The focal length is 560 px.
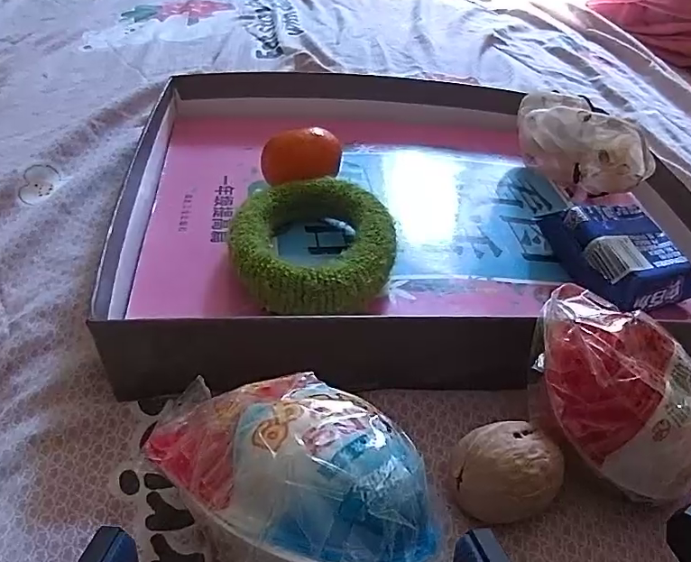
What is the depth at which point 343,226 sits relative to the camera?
0.258m

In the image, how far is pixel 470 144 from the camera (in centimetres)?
34.6

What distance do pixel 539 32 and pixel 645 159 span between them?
0.414m

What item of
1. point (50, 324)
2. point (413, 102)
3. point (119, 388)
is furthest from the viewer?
point (413, 102)

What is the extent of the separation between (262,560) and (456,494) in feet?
0.230

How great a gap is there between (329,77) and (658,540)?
12.19 inches

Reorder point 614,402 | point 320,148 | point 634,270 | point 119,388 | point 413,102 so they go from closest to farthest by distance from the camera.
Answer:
point 614,402, point 119,388, point 634,270, point 320,148, point 413,102

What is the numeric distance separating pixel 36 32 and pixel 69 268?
412 millimetres

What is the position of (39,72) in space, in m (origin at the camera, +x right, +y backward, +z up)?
(-0.243, -0.389, 0.185)

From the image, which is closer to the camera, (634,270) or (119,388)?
(119,388)

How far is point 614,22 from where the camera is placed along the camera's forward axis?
0.757m

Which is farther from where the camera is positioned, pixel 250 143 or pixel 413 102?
pixel 413 102

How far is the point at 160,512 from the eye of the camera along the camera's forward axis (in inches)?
5.57

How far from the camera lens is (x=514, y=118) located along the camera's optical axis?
368 millimetres

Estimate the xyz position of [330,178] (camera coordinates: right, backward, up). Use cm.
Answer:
(-0.6, -25.0, 4.7)

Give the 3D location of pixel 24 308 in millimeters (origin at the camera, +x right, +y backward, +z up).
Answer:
(-129, -200, -6)

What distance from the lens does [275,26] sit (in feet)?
1.589

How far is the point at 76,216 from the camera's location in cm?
24.8

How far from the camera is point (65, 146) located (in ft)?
0.937

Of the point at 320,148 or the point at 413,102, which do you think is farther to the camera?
the point at 413,102

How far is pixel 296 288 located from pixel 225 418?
0.078 meters

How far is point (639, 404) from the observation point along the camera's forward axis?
13.5 cm

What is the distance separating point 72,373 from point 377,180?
0.595ft
